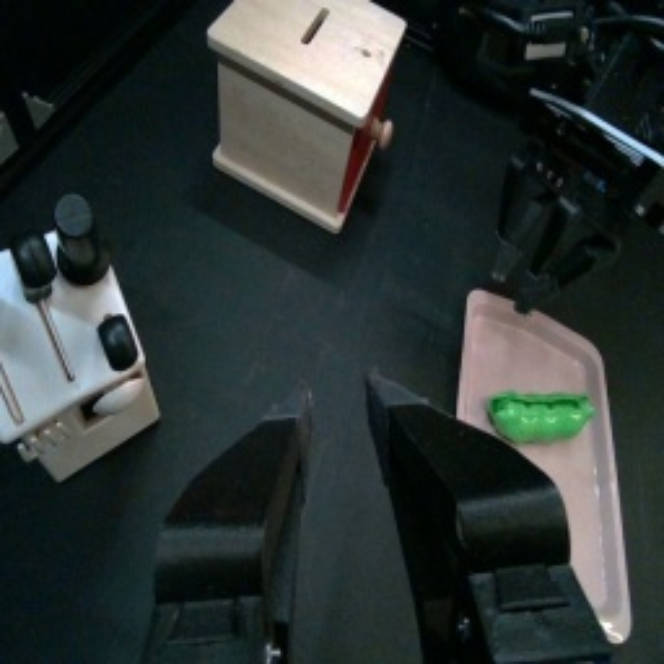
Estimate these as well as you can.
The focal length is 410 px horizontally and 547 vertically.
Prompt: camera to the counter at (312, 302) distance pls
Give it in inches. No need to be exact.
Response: 15 in

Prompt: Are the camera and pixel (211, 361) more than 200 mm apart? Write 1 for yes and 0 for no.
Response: 1

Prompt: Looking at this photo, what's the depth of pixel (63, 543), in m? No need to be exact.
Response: 0.26 m

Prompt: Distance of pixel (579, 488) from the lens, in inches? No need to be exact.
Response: 14 in

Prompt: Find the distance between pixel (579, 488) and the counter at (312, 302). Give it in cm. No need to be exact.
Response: 27 cm

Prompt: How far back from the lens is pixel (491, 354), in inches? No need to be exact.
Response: 16 in

